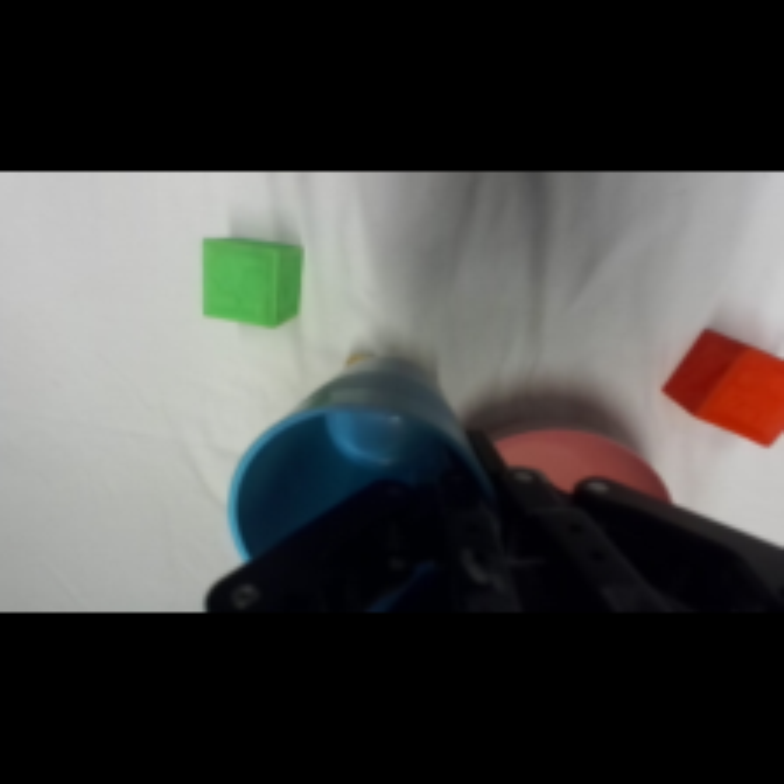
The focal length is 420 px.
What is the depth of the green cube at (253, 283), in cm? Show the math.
True span ≈ 5.9 cm
Opposite edges: (253, 239), (253, 323)
Apparent span = 323 − 239 = 84 px
Distance = focal length × true span ÷ apparent span = 420 × 5.9 ÷ 84 = 29.5 cm
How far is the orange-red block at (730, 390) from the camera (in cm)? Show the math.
True span ≈ 5.5 cm
Opposite edges: (716, 426), (748, 349)
Apparent span = √((748 − 716)² + (426 − 349)²) = 83 px
Distance = focal length × true span ÷ apparent span = 420 × 5.5 ÷ 83 = 27.8 cm
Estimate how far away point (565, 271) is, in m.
0.319
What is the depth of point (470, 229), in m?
0.318
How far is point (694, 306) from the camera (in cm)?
31.4
